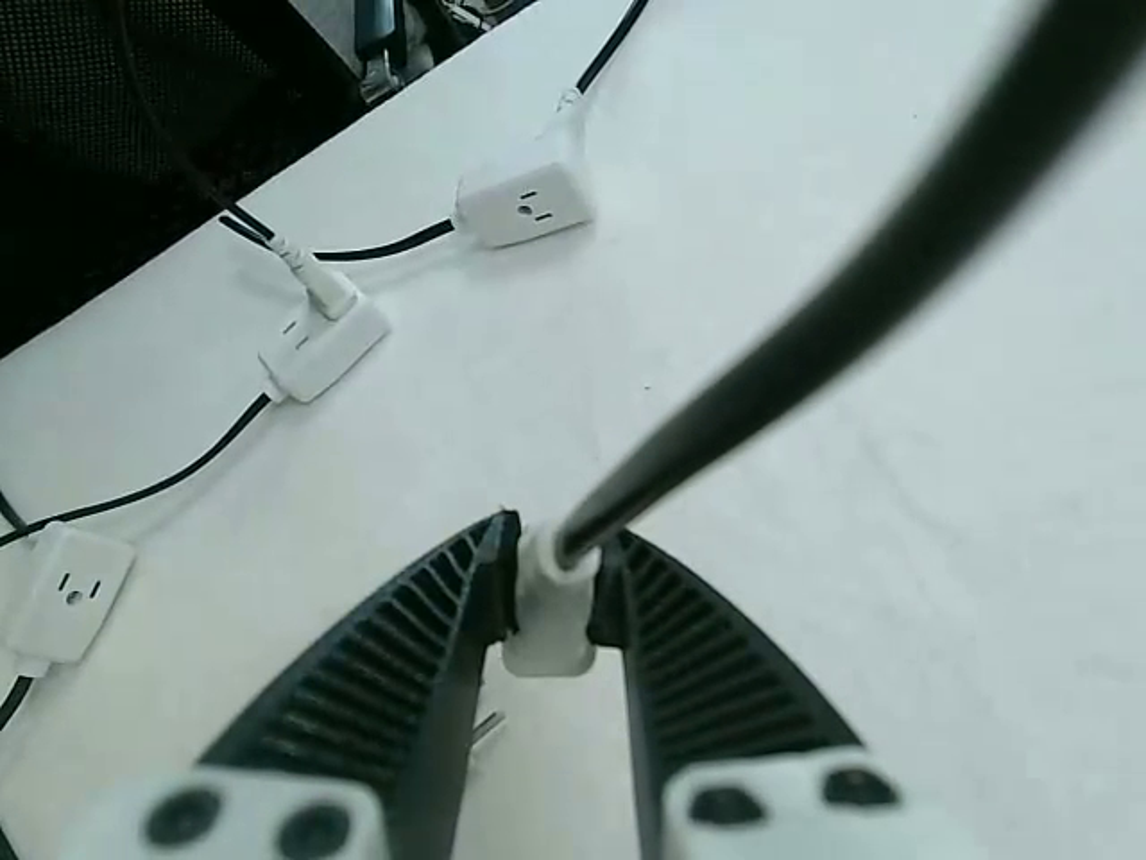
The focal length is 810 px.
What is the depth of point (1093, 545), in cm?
19.5
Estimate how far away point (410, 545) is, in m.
0.275
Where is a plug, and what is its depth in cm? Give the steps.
Position in the image: (547, 631)
Endpoints: (515, 598), (592, 609)
Span in the image = √((592 - 515)² + (609 - 598)²) = 78 px
True span ≈ 1.2 cm
Depth = focal length × true span / span in the image = 810 × 1.2 / 78 = 12.5 cm
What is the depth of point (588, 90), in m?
0.322
